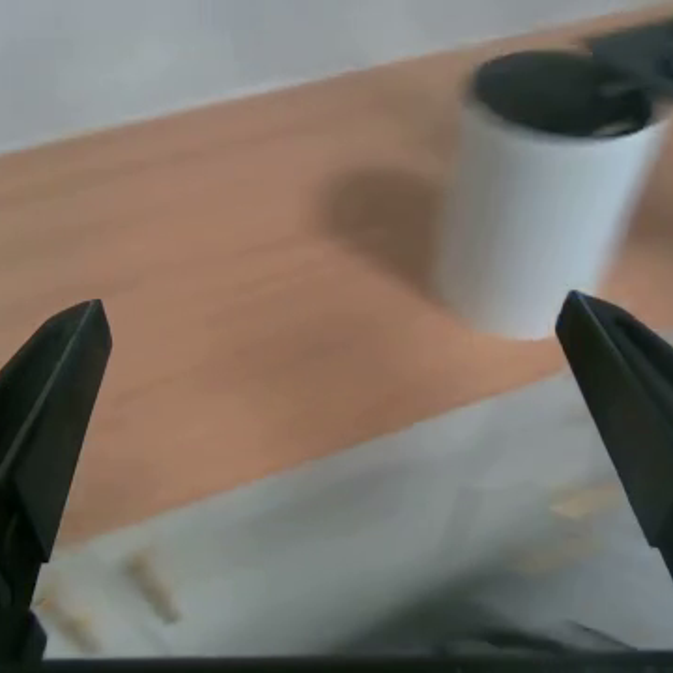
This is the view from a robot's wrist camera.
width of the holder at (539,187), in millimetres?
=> About 135 millimetres
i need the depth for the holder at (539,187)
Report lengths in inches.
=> About 16.4 inches
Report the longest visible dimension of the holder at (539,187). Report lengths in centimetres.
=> About 22.8 centimetres
